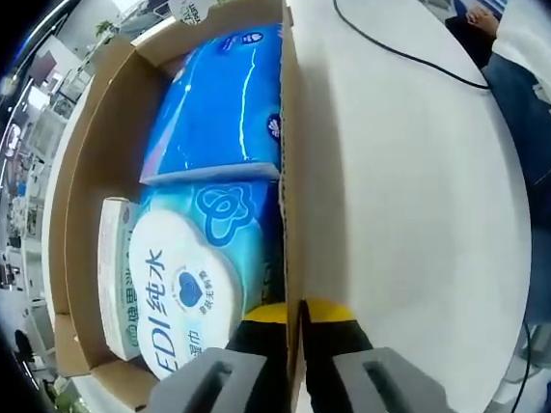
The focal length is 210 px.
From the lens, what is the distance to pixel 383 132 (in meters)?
0.138

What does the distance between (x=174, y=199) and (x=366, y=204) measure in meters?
0.123

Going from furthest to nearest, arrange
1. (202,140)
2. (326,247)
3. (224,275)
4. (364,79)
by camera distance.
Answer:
1. (364,79)
2. (326,247)
3. (202,140)
4. (224,275)

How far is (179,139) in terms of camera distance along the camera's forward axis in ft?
0.350

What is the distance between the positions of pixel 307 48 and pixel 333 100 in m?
0.090

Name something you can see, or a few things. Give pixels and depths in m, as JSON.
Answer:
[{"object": "blue soft pack", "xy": [228, 112], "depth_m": 0.101}]

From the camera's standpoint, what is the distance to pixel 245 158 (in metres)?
0.095

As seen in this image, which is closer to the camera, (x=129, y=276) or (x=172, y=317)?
(x=172, y=317)

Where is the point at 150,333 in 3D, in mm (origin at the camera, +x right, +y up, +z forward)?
(-74, -71, 83)

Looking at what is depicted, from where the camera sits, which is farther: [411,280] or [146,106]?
[146,106]

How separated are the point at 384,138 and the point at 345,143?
0.107ft

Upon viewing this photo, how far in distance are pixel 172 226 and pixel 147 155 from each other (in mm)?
63

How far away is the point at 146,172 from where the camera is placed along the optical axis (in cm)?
11.3

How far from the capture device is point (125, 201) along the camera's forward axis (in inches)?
4.17

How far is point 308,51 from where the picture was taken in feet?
0.573

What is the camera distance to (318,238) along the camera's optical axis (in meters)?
0.134

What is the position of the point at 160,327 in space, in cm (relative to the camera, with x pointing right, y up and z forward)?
(-6.3, -6.3, 8.2)

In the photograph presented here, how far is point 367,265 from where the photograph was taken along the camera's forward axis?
12.3 cm
